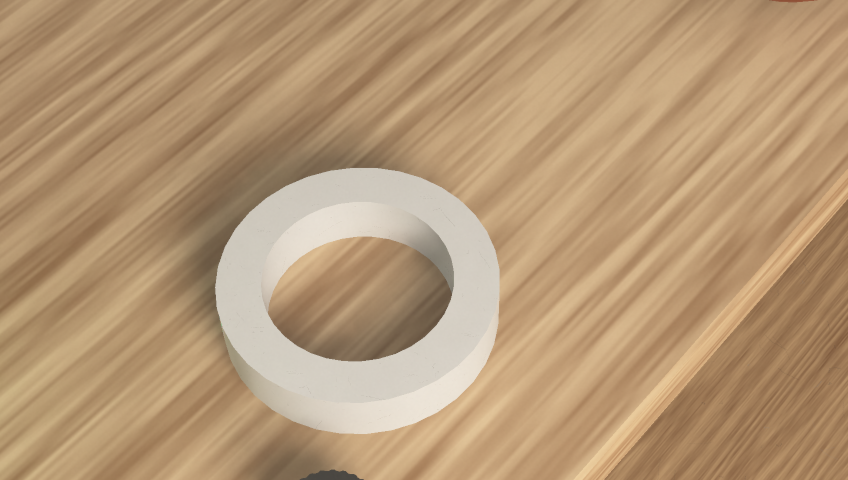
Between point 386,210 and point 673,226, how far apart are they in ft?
0.400

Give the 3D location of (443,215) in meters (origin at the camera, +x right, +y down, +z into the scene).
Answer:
(0.008, -0.010, 0.585)

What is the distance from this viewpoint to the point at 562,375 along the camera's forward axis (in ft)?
1.862

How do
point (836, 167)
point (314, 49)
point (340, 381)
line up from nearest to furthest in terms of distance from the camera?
1. point (340, 381)
2. point (836, 167)
3. point (314, 49)

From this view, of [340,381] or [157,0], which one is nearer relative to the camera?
[340,381]

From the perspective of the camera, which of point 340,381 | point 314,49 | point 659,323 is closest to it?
point 340,381

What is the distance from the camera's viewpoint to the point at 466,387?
56.4 cm

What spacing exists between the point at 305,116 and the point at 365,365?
0.150 m

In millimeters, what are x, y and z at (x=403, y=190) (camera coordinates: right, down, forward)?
(-8, -20, 593)

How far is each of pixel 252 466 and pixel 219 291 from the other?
7.0cm

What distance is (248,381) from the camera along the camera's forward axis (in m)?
0.561

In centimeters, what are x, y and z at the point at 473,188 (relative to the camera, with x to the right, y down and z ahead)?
(2.1, -2.2, 62.3)

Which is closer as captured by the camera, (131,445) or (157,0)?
(131,445)

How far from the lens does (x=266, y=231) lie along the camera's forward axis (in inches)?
22.90

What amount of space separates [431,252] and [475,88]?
0.098 meters

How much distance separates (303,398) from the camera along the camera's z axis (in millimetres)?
539

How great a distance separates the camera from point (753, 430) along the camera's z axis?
4.159 ft

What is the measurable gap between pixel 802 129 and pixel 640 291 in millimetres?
116

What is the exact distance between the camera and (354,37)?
677mm

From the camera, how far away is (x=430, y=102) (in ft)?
2.140

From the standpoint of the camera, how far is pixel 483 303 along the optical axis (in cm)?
55.9

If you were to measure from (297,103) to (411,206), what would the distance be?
0.097m

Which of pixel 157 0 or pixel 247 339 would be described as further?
pixel 157 0
